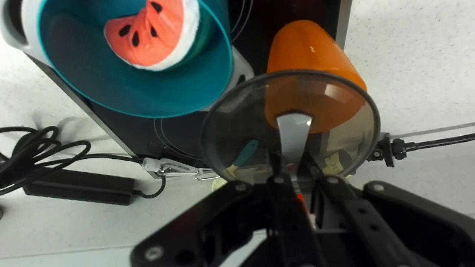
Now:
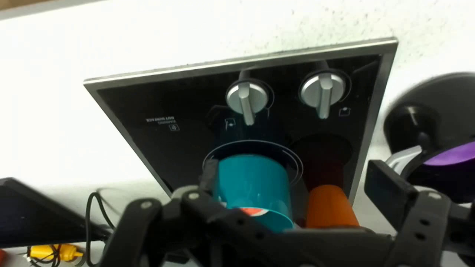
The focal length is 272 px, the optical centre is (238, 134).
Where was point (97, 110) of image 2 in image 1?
out of view
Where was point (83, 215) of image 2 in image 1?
out of view
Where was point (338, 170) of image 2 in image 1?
out of view
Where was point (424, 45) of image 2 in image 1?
out of view
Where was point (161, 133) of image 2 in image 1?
out of view
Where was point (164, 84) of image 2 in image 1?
out of view
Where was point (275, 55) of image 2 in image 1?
out of view
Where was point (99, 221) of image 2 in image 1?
out of view
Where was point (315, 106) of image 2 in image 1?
out of view
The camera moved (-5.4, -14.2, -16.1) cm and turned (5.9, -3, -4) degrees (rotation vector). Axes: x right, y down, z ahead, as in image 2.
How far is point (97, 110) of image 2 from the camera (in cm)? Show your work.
Same point in image 1: out of view, so can't triangulate
Depth by eye ≈ 32.0 cm
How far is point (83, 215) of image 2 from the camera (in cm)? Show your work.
Same point in image 1: out of view, so can't triangulate
Depth by eye ≈ 55.8 cm
